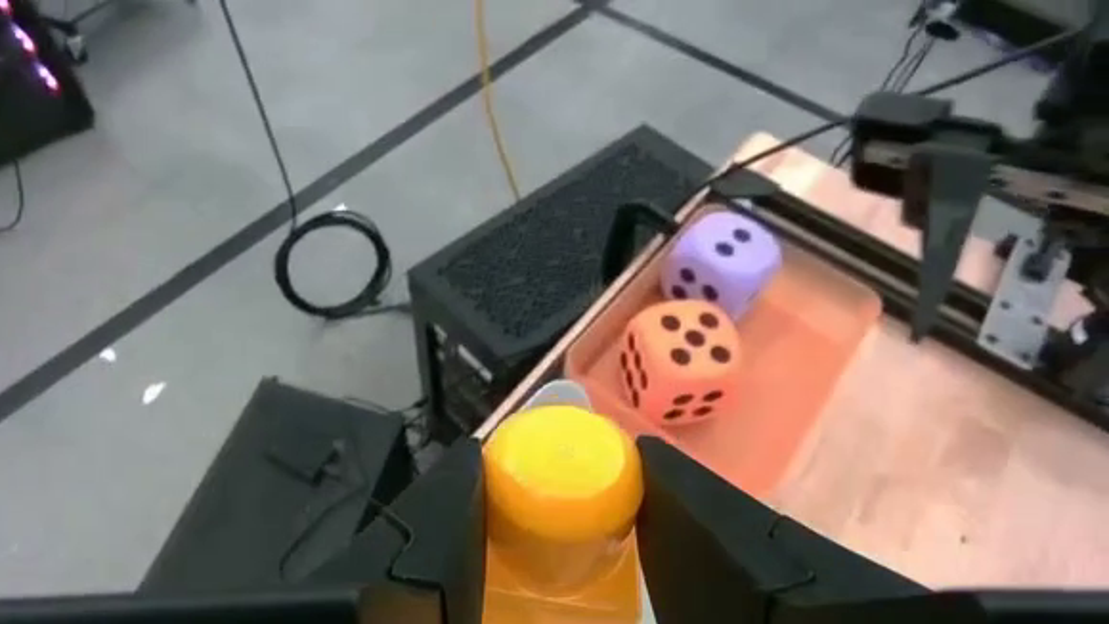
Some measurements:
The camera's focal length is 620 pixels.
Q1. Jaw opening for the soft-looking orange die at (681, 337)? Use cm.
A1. The real width of the soft-looking orange die at (681, 337) is roughly 9.7 cm.

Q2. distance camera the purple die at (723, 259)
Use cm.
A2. The distance from the camera to the purple die at (723, 259) is 54.3 cm.

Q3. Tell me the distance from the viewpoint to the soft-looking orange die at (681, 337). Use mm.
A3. The estimated depth of the soft-looking orange die at (681, 337) from the camera is 490 mm.

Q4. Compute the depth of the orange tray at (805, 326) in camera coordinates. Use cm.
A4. The distance from the camera to the orange tray at (805, 326) is 60.8 cm.

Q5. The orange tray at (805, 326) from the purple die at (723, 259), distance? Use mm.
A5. The real-world distance between the orange tray at (805, 326) and the purple die at (723, 259) is approximately 136 mm.

